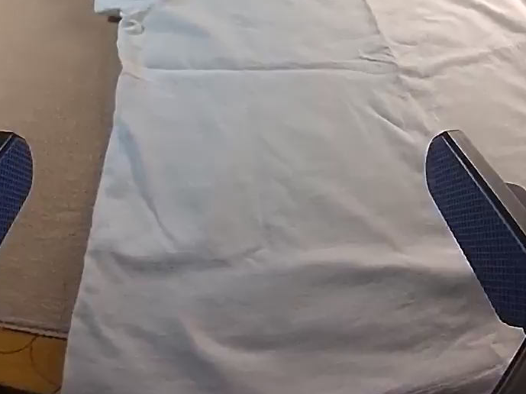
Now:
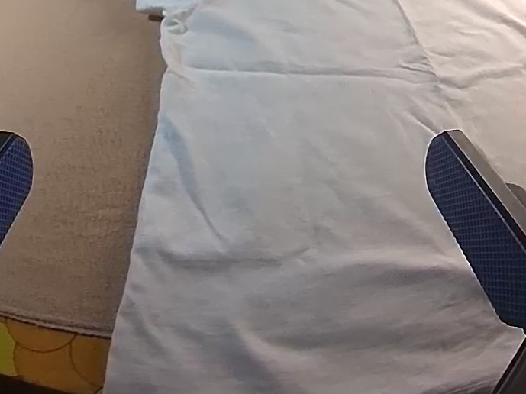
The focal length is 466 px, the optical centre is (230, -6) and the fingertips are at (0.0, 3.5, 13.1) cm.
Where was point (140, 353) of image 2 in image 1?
[94, 353]
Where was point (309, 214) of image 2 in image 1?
[261, 212]
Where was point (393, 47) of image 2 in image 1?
[354, 38]
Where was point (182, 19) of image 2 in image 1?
[140, 19]
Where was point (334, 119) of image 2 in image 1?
[291, 114]
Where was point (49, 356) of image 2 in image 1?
[12, 356]
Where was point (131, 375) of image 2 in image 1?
[86, 374]
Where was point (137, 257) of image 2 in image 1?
[91, 259]
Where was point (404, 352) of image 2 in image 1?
[360, 352]
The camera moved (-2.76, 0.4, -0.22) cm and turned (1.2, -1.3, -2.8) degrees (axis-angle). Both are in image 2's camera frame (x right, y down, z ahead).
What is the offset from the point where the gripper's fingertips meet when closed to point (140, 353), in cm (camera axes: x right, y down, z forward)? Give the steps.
Match in image 1: (94, 353)
Lens distortion: too large to triangulate
Depth ≈ 16.9 cm
Right of the camera ≈ -4.2 cm
Down from the camera ≈ 17.0 cm
From the fingertips = (right, down, depth) − fingertips = (-4.2, 17.0, 16.9) − (0.0, 3.5, 13.1) = (-4.2, 13.5, 3.8) cm
Between the fingers? no
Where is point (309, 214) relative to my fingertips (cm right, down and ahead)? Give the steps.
Match in image 1: (261, 212)
Lens distortion: too large to triangulate
Depth ≈ 24.0 cm
Right of the camera ≈ 4.5 cm
Down from the camera ≈ 12.4 cm
From the fingertips = (right, down, depth) − fingertips = (4.5, 12.4, 24.0) − (0.0, 3.5, 13.1) = (4.5, 8.9, 10.9) cm
Between the fingers? no
